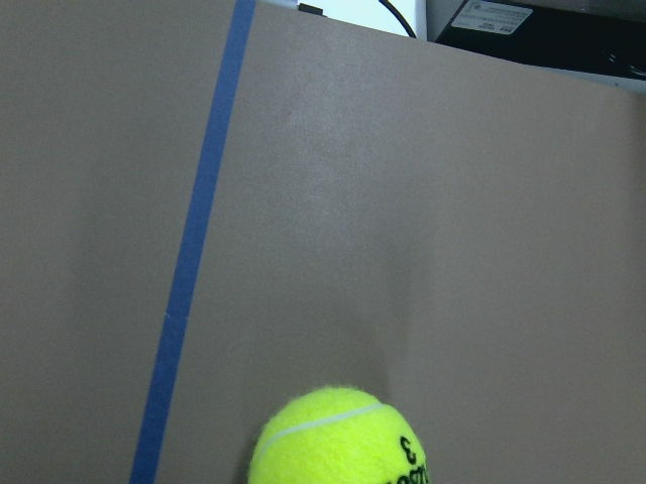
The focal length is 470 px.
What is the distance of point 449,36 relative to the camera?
0.35 meters

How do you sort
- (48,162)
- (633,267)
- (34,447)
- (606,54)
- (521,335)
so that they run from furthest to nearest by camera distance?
(606,54)
(633,267)
(521,335)
(48,162)
(34,447)

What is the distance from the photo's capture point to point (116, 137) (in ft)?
0.73

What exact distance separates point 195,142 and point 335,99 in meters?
0.08

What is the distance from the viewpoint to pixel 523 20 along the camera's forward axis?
0.33 metres

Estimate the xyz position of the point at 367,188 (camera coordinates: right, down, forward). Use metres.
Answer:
(0.023, -0.027, 0.243)

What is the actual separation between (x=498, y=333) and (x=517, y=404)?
36 millimetres

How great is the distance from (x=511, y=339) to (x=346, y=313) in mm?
88

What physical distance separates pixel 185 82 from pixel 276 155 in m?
0.06

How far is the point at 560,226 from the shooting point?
26.0 centimetres

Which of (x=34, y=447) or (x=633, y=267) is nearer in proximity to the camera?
(x=34, y=447)

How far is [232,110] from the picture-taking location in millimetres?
237

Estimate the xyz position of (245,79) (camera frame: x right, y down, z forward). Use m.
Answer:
(-0.040, -0.084, 0.241)

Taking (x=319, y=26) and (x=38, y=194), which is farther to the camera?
(x=319, y=26)

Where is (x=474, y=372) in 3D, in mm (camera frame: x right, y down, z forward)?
(76, 67, 234)

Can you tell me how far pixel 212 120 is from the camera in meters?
0.23

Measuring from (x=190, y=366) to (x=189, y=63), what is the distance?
0.493 feet

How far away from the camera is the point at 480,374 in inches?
9.23

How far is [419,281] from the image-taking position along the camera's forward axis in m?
0.24

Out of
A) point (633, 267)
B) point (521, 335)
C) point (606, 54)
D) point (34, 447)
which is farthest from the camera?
point (606, 54)

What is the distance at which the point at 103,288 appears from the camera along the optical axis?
0.21 meters

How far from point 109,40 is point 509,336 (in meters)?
0.25

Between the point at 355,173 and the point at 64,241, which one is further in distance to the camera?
the point at 355,173
